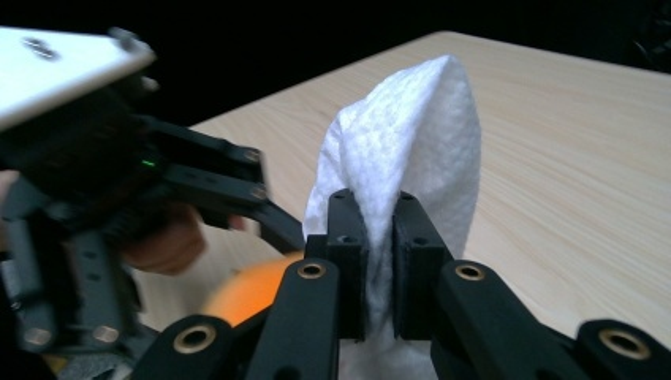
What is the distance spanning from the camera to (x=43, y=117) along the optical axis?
0.393ft

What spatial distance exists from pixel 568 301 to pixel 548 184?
0.116 metres

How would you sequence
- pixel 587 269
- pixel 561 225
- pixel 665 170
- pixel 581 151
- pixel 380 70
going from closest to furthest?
pixel 587 269, pixel 561 225, pixel 665 170, pixel 581 151, pixel 380 70

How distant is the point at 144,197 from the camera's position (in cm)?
15.6

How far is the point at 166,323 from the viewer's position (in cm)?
24.6

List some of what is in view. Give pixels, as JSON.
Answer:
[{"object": "toy", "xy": [246, 292]}, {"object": "wipe", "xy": [412, 149]}]

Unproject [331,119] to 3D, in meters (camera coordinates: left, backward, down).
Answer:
(0.003, -0.445, -0.092)

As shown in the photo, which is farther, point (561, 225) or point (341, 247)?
point (561, 225)

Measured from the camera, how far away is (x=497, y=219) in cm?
27.2

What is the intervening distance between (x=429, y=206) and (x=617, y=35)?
173.0 centimetres

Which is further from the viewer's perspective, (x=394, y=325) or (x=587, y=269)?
(x=587, y=269)

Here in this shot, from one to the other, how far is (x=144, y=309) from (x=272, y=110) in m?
0.318

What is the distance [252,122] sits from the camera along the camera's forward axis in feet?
1.550

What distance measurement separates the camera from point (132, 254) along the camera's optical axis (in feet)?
0.567

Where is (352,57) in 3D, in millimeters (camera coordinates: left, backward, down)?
(-40, -764, -297)

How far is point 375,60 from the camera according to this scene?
0.577 meters

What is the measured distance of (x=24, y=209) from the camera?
0.140 m

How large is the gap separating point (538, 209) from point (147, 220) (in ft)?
0.906
